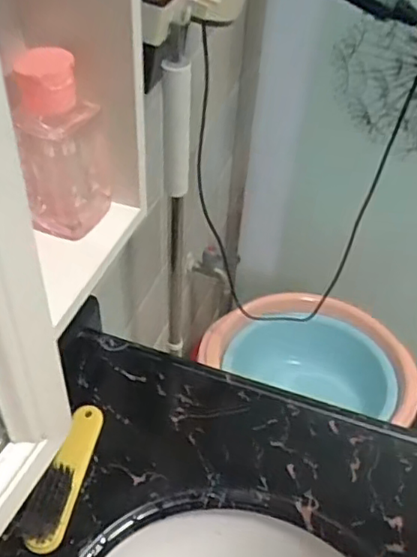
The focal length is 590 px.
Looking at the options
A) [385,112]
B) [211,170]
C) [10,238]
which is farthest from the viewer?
[211,170]

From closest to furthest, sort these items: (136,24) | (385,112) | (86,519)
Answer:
(136,24), (86,519), (385,112)

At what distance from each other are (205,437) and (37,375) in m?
0.36

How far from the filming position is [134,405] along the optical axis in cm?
66.4

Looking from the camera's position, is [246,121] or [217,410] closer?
[217,410]

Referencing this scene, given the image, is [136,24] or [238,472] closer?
[136,24]

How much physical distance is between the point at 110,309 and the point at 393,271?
731 mm

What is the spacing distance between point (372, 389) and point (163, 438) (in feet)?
2.47

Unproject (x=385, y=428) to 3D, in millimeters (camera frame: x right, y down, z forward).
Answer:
(195, 167, 668)

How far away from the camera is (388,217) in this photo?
1.25 meters

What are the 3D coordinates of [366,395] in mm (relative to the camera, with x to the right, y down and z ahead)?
(335, 252, 1287)

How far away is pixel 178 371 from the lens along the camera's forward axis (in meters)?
0.70

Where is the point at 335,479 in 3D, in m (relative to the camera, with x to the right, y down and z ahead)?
(0.133, 0.210, 0.620)

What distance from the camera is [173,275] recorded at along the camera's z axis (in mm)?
787

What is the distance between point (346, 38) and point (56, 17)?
25.78 inches

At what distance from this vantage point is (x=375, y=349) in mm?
1235

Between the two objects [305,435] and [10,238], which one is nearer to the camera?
[10,238]

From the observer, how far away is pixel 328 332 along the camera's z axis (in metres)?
1.23

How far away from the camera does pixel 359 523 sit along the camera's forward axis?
0.58m

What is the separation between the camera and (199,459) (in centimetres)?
61.9

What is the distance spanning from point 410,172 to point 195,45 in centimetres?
59.0

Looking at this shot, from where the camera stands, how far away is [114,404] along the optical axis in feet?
2.17

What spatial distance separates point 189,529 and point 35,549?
0.16m
